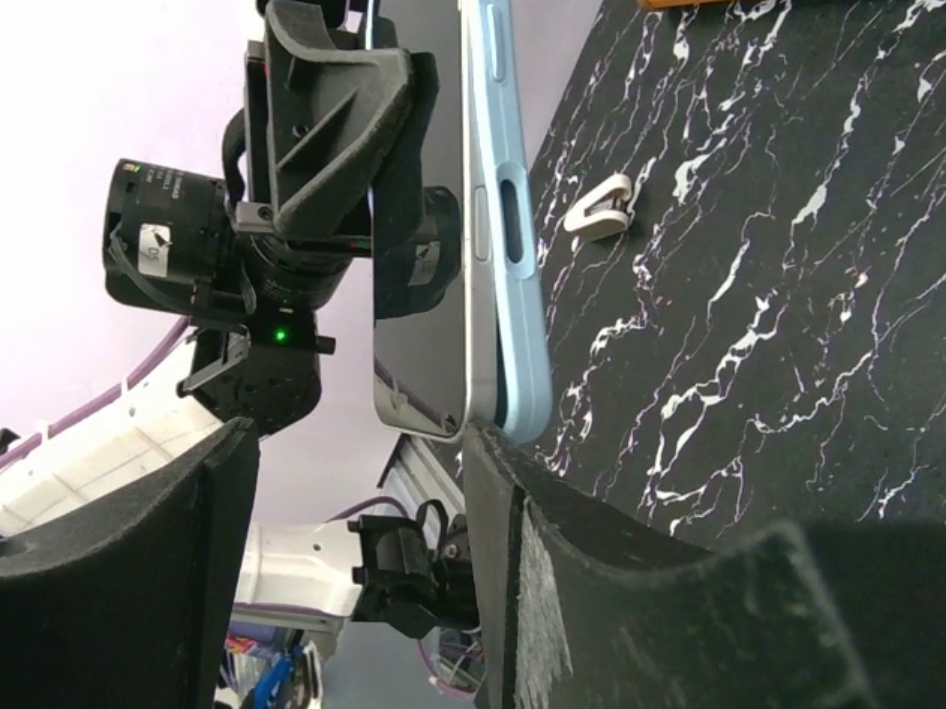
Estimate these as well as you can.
The remaining forward travel before the fingers are even with the blue case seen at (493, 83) is 6 centimeters.
Laterally, the blue case lies away from the gripper tips by 3 centimeters right.
